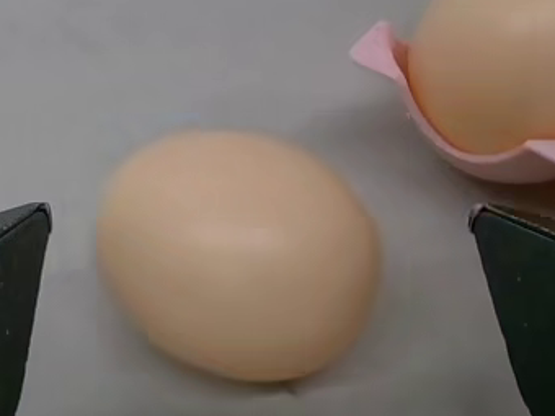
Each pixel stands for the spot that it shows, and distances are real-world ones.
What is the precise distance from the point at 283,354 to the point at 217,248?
0.060 feet

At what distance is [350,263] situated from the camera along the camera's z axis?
3.72 inches

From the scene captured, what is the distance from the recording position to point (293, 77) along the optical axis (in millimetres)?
151

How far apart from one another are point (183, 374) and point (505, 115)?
6.7 cm

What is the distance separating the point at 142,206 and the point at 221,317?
0.020m

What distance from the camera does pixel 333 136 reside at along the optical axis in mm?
139

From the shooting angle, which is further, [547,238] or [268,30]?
[268,30]

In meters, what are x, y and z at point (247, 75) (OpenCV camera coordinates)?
(-0.007, -0.031, 0.152)

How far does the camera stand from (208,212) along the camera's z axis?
0.300 feet

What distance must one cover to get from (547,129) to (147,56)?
0.308 feet

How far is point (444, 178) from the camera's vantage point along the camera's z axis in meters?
0.131

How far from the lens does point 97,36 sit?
161mm

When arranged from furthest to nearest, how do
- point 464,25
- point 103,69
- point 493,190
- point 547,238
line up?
point 103,69, point 493,190, point 464,25, point 547,238

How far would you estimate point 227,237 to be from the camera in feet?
0.295

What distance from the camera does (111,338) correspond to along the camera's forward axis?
110 mm

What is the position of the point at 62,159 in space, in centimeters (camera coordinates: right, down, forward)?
(-4.7, -1.1, 13.7)

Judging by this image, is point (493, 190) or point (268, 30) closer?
point (493, 190)

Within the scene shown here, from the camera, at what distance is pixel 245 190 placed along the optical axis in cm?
9.3

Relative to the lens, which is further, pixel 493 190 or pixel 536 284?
pixel 493 190

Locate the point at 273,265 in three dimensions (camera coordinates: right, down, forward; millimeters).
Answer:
(-1, 8, 90)

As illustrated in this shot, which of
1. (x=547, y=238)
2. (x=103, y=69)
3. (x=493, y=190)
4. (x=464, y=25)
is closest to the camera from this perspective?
(x=547, y=238)

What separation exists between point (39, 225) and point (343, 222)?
0.150 ft

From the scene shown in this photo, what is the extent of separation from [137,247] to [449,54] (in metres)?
0.059
